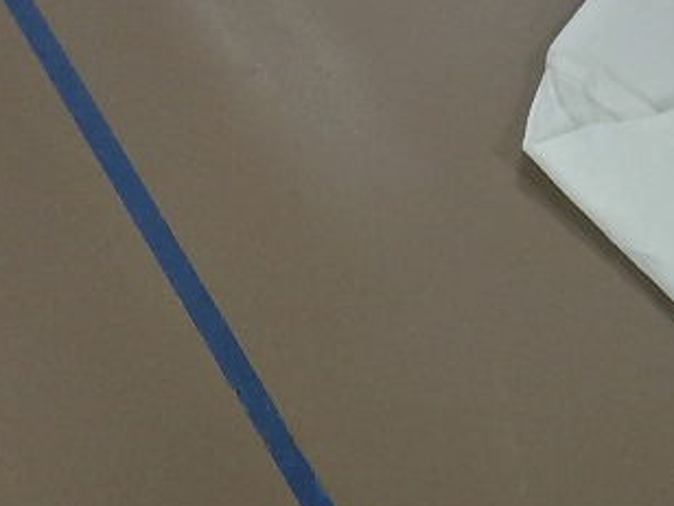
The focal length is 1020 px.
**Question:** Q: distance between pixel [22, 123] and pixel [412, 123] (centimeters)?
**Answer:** ~14.7 cm

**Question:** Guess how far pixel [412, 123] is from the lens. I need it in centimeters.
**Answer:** ~39.5 cm

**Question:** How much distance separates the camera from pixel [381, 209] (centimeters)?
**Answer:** ~38.6 cm

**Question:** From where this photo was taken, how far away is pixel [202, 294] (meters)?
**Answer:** ~0.381 m

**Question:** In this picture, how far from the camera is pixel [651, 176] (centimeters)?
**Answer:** ~38.0 cm

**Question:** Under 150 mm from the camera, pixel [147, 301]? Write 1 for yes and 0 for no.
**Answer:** 0

